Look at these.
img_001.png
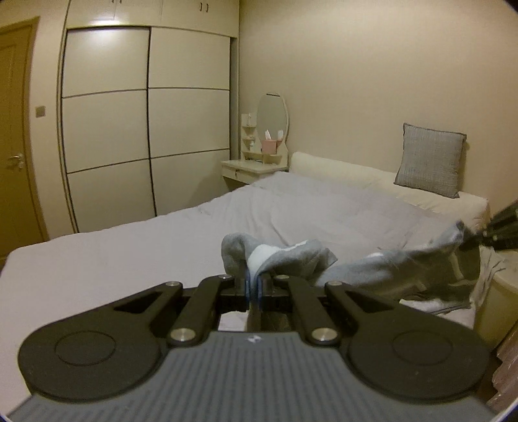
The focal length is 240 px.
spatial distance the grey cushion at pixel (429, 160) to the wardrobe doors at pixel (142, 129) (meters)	2.1
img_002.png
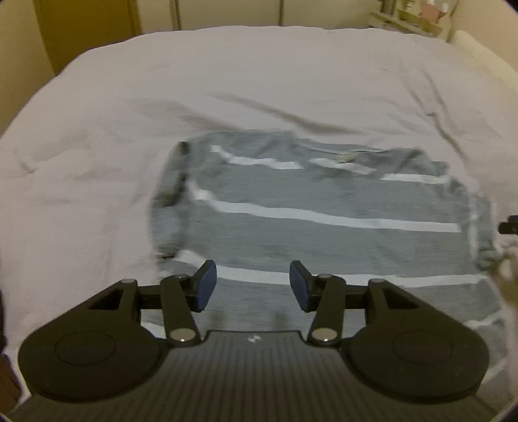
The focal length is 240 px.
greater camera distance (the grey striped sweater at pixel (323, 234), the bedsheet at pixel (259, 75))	bedsheet
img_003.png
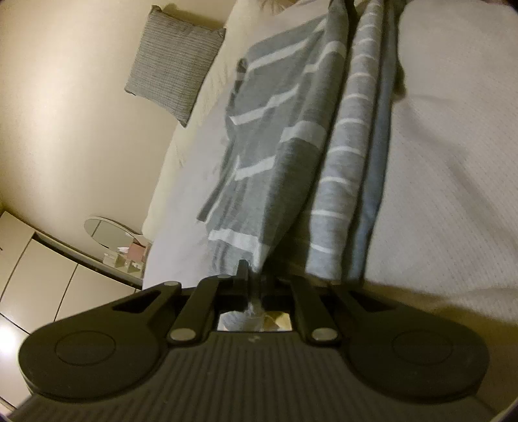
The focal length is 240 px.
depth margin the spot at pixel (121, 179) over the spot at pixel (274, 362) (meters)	1.3
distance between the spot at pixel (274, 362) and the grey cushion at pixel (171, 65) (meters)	1.0
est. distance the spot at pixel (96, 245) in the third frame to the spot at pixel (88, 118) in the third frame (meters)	1.2
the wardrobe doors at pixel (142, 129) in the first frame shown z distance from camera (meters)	1.8
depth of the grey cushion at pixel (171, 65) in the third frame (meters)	0.8
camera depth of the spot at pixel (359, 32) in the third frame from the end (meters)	1.3
